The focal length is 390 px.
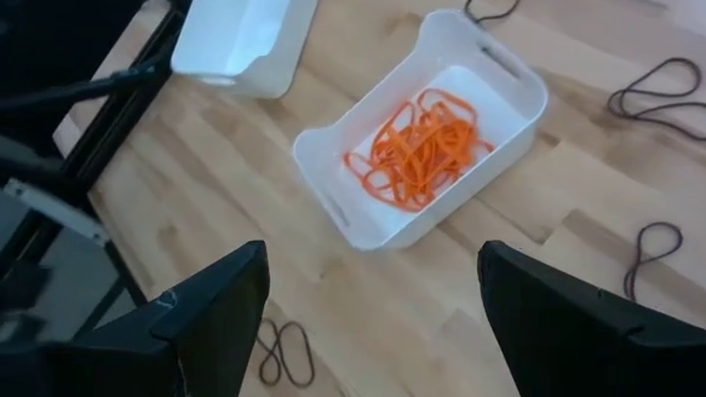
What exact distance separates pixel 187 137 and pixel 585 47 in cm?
50.1

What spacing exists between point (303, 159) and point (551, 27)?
27.3cm

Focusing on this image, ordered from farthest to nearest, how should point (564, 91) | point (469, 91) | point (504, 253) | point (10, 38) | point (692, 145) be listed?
point (10, 38), point (469, 91), point (564, 91), point (692, 145), point (504, 253)

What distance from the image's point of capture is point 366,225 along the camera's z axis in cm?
40.3

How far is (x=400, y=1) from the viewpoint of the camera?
0.46 metres

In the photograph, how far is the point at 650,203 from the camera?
12.55 inches

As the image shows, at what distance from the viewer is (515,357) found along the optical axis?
0.09m

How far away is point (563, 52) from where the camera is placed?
1.223 feet

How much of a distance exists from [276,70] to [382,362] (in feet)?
1.14

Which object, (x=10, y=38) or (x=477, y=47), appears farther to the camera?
(x=10, y=38)

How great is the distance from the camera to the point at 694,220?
305 millimetres

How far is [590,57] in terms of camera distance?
36.2 cm

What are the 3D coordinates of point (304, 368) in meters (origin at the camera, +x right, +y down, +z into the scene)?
(-0.051, 0.176, 0.408)

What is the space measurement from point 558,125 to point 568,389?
13.33 inches

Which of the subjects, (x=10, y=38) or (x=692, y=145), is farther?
(x=10, y=38)

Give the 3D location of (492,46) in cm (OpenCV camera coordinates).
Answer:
(11.5, -12.6, 32.6)

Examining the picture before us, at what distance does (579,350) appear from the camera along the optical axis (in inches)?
2.75

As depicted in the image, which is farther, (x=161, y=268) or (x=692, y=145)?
(x=161, y=268)

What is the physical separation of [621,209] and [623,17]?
178 millimetres

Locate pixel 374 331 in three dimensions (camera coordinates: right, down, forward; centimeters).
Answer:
(2.1, 13.0, 38.7)

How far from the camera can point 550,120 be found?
14.35 inches

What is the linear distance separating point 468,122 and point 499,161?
7.1 centimetres

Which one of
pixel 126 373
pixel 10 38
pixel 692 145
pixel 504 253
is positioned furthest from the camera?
pixel 10 38
